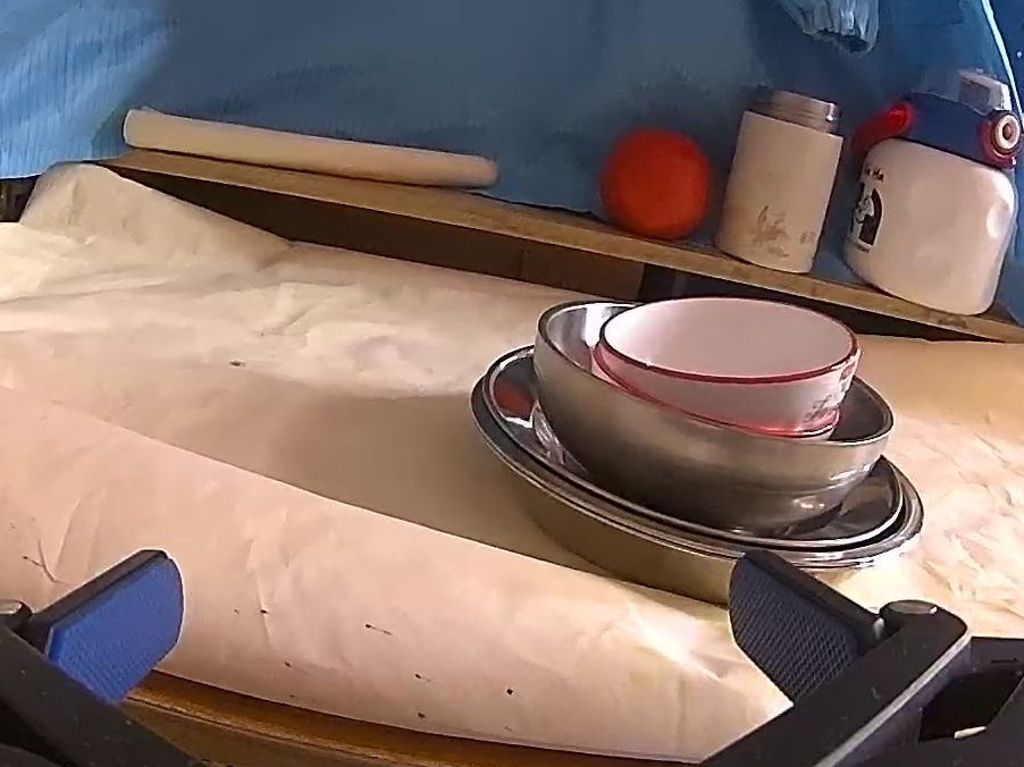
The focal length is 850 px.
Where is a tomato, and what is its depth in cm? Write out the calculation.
Position in the image: (657, 174)
Edges: (604, 165), (710, 201)
Span in pixels = √((710 - 604)² + (201 - 165)²) = 112 px
Actual span ≈ 6.8 cm
Depth = focal length × actual span / span in pixels = 850 × 6.8 / 112 = 51.6 cm
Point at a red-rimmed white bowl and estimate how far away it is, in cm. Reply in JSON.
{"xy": [727, 337], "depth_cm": 28.7}
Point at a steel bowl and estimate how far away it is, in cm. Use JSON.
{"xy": [702, 471], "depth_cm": 24.1}
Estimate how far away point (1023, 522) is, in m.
0.330
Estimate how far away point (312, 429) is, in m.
0.305
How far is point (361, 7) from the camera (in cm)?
52.3
